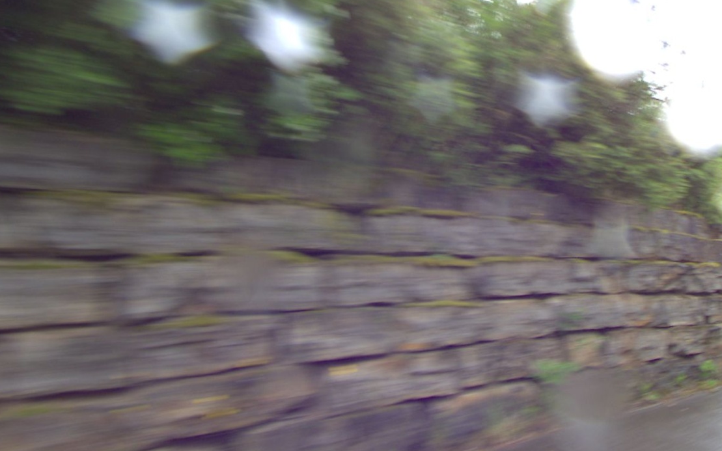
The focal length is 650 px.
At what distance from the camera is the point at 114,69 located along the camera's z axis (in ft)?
12.9

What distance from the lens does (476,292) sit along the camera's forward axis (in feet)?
18.0

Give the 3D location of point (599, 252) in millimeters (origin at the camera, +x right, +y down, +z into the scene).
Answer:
(2569, 278, 6731)

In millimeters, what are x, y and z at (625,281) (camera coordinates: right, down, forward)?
(2964, 597, 6952)

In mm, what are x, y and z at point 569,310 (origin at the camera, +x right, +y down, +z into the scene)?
(2053, 796, 6137)

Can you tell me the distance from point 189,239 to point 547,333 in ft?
11.4

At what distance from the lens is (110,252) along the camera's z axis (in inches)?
157

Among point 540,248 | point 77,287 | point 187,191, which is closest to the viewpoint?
point 77,287

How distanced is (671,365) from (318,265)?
4945 mm

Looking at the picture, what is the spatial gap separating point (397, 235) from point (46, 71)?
2.57 metres

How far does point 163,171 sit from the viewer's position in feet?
14.1

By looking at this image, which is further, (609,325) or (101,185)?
(609,325)

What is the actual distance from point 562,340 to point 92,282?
4.29 meters

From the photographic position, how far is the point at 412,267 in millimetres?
5020

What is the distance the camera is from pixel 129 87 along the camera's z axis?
14.8 ft

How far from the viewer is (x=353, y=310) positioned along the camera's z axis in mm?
4589

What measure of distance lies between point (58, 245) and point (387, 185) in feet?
8.06

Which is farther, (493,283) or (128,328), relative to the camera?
(493,283)

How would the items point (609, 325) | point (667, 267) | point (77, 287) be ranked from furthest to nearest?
point (667, 267)
point (609, 325)
point (77, 287)

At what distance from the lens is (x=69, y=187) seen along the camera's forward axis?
384 centimetres

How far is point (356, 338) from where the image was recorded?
4577 millimetres

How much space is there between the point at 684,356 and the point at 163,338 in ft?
21.1

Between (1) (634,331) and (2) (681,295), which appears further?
(2) (681,295)
